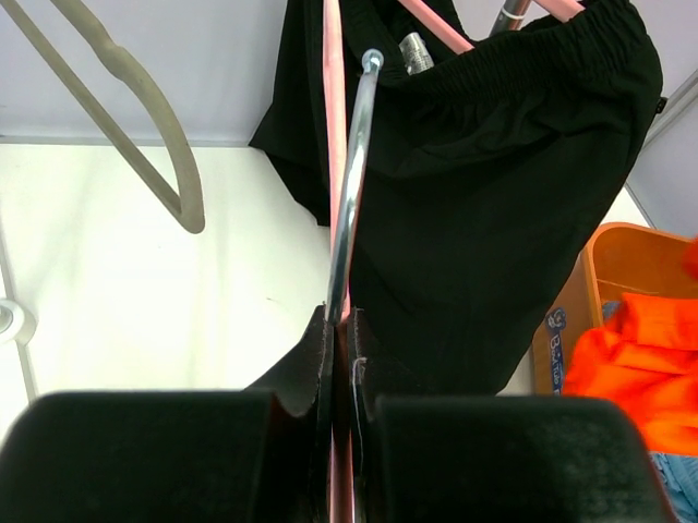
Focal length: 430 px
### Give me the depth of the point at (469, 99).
303 mm

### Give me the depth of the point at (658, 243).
523 mm

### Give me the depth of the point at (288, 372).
88 mm

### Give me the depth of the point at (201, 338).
506 mm

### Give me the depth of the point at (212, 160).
653 mm

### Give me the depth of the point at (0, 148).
588 mm

